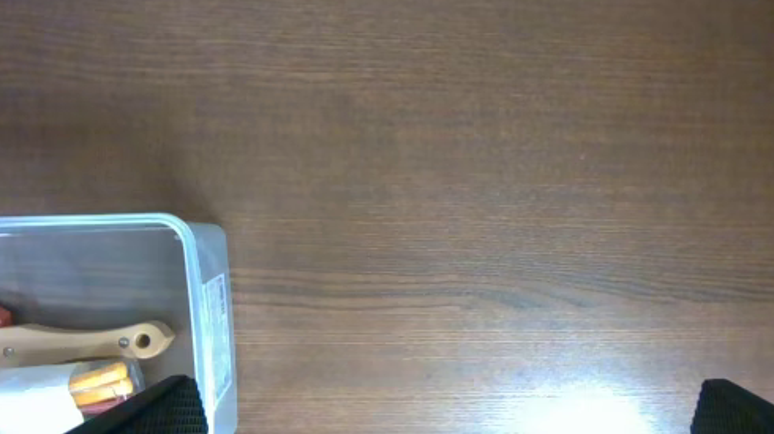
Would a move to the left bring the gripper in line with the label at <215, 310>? Yes.
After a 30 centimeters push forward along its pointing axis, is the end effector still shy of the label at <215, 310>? No.
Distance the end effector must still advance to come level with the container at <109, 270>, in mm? 254 millimeters in the pointing direction.
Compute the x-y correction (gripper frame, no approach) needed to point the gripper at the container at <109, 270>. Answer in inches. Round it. It's 10 inches left and 5 inches down in the gripper's frame.
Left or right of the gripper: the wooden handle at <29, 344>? Going by the photo, left.
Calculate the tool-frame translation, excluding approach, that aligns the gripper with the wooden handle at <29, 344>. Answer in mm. Move 293 millimeters left and 161 millimeters down.
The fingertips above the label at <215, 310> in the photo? No.
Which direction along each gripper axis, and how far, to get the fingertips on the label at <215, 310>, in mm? In the end effector's frame, the offset from the fingertips to the label at <215, 310> is 151 millimeters left, 125 millimeters down and 206 millimeters forward.
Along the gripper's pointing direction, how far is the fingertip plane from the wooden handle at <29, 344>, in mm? 213 millimeters forward.
